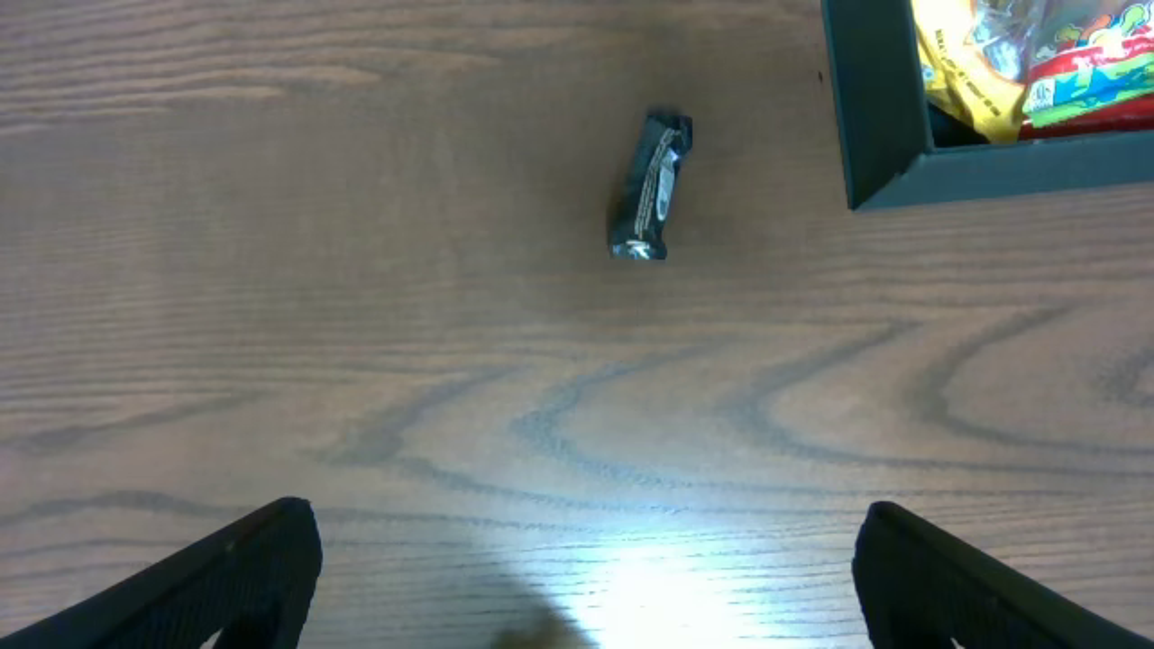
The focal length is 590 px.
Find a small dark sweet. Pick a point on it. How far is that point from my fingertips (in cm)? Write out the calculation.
Where the fingertips would meet: pixel (576, 532), depth ≈ 9.5 cm
Small dark sweet: pixel (668, 132), depth ≈ 30.9 cm
Forward = object depth - fingertip depth = 30.9 - 9.5 = 21.4 cm
Right of the fingertips ≈ 4.6 cm
Down from the fingertips ≈ -13.5 cm
Distance = sqrt(forward^2 + right^2 + down^2) = sqrt(21.4^2 + 4.6^2 + (-13.5)^2) = 25.7 cm
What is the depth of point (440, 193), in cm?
33.9
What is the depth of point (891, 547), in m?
0.085
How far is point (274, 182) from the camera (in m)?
0.348
